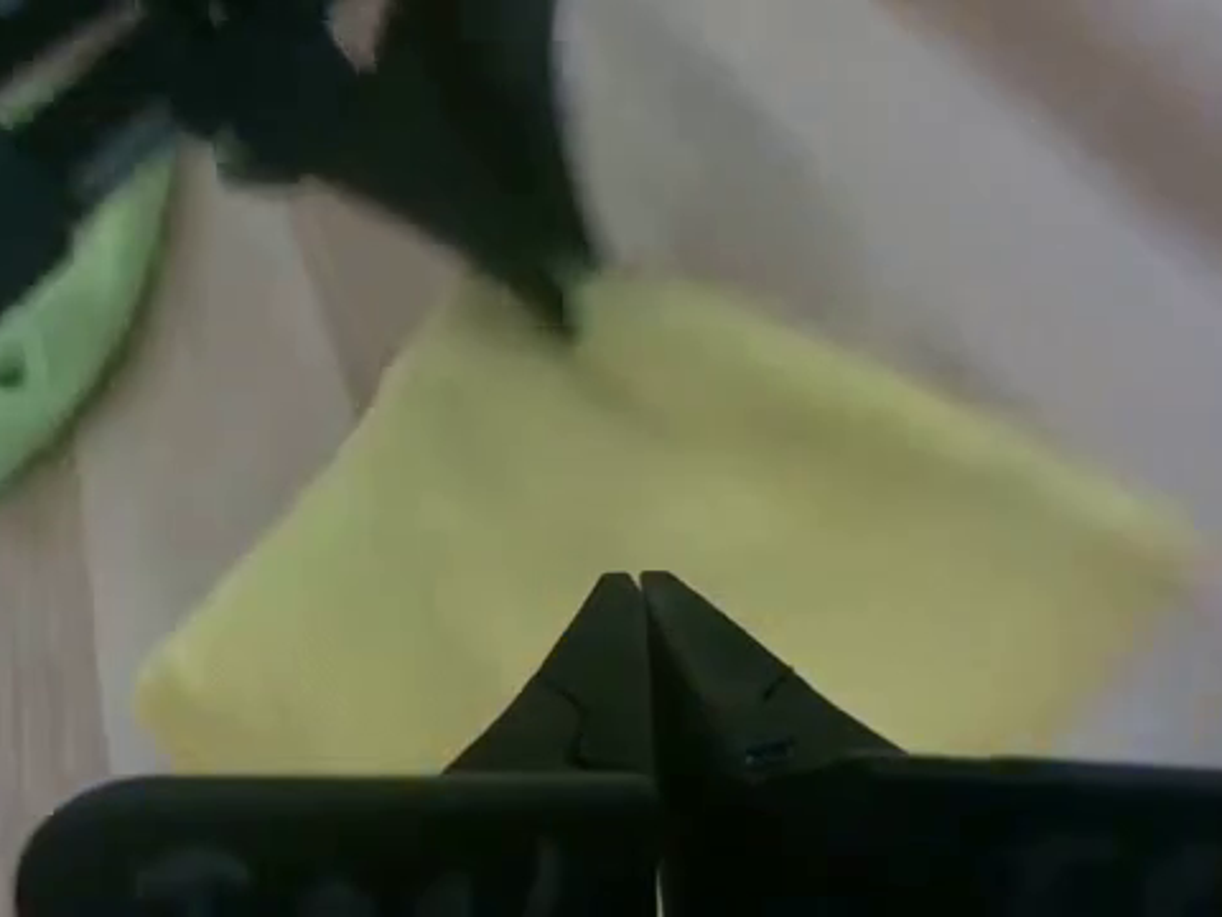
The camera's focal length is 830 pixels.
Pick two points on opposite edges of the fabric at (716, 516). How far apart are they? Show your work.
Actual size ≈ 18.6 cm
Edges: (273, 531), (1138, 503)
Apparent size = √((1138 − 273)² + (531 − 503)²) = 865 px
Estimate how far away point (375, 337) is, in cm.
22.7
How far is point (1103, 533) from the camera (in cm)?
14.6
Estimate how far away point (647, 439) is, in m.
0.183
